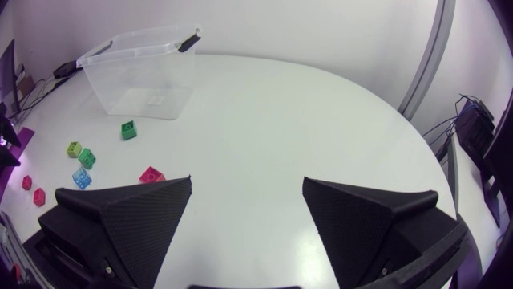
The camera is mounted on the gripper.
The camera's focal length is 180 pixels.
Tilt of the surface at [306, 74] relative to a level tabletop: 0°
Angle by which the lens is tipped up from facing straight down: 43°
